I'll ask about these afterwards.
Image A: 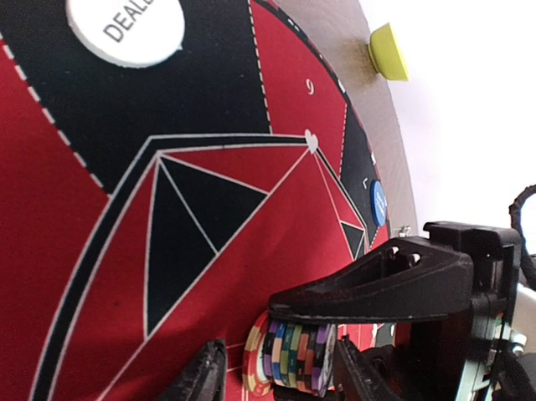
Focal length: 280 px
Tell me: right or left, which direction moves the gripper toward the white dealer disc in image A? left
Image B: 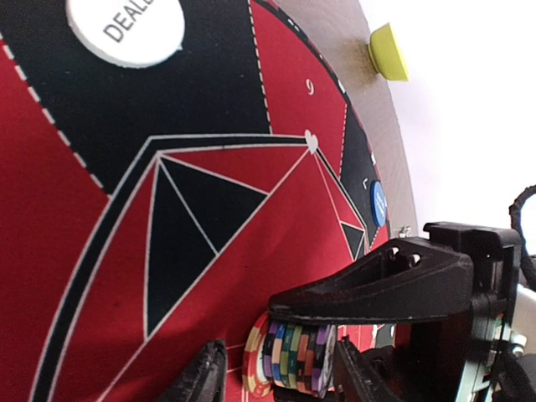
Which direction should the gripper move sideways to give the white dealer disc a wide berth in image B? right
